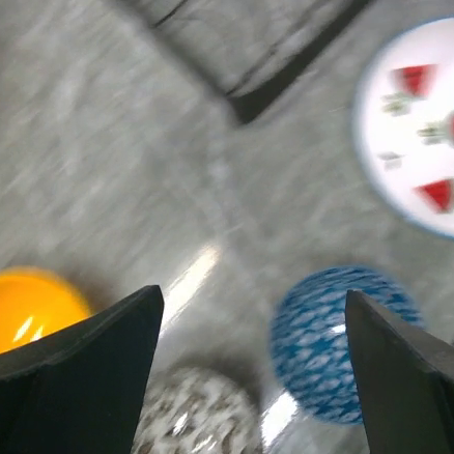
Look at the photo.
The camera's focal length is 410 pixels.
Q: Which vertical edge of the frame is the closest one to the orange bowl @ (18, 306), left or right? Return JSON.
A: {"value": "left"}
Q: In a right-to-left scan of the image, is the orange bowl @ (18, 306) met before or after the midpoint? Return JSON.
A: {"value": "after"}
